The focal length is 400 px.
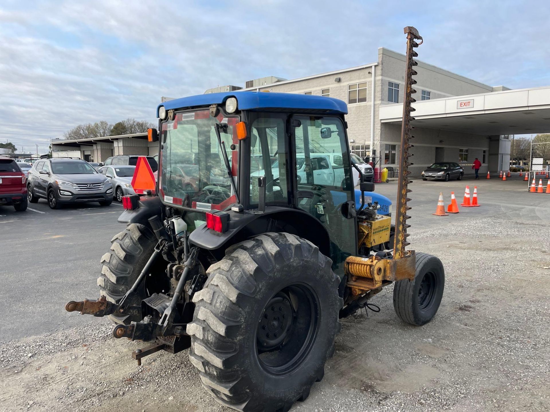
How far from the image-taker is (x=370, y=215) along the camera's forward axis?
13.8 feet

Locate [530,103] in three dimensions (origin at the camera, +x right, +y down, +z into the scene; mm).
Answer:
(15462, -6242, 24266)

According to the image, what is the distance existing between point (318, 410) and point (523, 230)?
919 centimetres

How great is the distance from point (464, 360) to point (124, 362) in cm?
314

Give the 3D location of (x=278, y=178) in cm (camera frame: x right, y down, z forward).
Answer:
(2, -22, 321)

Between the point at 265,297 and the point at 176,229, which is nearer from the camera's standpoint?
the point at 265,297

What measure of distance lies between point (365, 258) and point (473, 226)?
8.15m

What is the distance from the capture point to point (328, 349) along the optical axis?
10.4 feet

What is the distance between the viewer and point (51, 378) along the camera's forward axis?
3.41m

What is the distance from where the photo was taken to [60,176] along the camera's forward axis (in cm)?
1404

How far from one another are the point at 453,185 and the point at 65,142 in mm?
42597

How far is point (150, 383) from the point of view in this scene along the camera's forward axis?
330 centimetres

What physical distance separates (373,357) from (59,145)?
54887mm

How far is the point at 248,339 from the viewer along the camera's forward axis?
8.66ft

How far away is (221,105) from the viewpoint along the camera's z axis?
10.0 feet

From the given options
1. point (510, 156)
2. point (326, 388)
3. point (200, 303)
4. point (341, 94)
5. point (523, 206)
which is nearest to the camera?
point (200, 303)

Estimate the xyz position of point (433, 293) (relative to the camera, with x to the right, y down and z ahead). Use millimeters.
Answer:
(1852, 1027, 4684)

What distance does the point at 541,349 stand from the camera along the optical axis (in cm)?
393

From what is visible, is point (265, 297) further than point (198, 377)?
No

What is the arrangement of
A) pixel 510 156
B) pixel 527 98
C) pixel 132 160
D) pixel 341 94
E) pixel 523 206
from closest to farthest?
pixel 523 206, pixel 132 160, pixel 527 98, pixel 341 94, pixel 510 156

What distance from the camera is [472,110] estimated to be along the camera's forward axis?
26891 millimetres

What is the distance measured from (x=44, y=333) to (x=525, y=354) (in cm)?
487

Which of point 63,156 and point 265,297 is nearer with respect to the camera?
point 265,297
